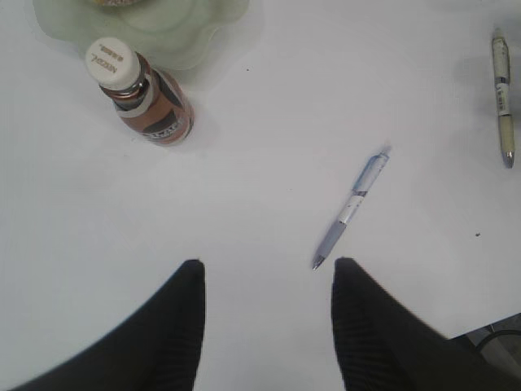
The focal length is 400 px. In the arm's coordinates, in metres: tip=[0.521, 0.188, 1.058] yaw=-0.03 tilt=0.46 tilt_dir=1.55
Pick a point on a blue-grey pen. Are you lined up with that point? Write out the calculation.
Blue-grey pen: at (377, 162)
Spot straight below the gripper: (265, 238)
Gap right in the image ~ 0.115 m
Gap up in the image ~ 0.080 m
Image right, in the arm's axes = (cos(yaw), sin(yaw)) = (cos(-0.03), sin(-0.03)) = (1.000, -0.030)
Image up, in the arm's axes = (-sin(yaw), cos(yaw)) = (0.030, 1.000)
Move = gap right * image right + gap up * image up = 0.115 * (1.000, -0.030) + 0.080 * (0.030, 1.000) = (0.117, 0.077) m
Goal = tip + move = (0.521, 0.188) + (0.117, 0.077) = (0.638, 0.265) m
Distance to move = sqrt(0.117**2 + 0.077**2) = 0.140 m
Lined up (within 0.02 m)? 0.140 >= 0.02, so no
